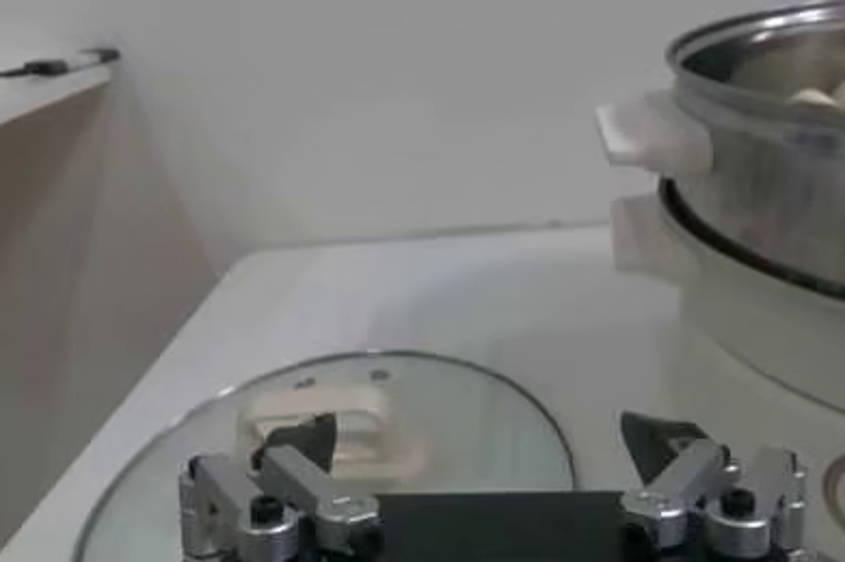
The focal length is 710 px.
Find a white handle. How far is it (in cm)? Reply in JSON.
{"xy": [655, 137], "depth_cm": 31.6}
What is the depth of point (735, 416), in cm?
34.3
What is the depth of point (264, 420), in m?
0.384
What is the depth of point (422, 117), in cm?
68.6
